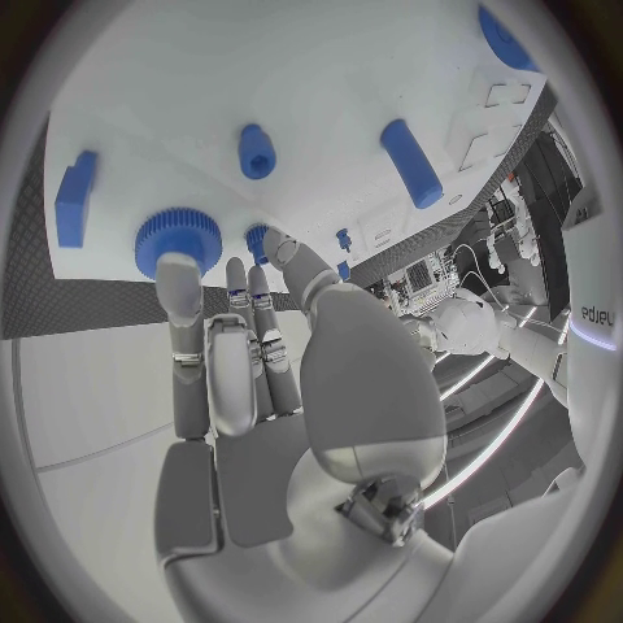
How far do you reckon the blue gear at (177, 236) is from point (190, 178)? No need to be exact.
Approximately 0.03 m
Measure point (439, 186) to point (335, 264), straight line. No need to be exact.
Approximately 0.22 m
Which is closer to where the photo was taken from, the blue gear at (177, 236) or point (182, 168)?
Point (182, 168)
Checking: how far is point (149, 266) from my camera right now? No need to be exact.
Approximately 0.09 m
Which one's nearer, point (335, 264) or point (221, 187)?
Point (221, 187)
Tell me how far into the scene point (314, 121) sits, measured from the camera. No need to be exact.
Approximately 0.06 m
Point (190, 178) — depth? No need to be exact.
Approximately 0.07 m
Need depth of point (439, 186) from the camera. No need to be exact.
Approximately 0.06 m
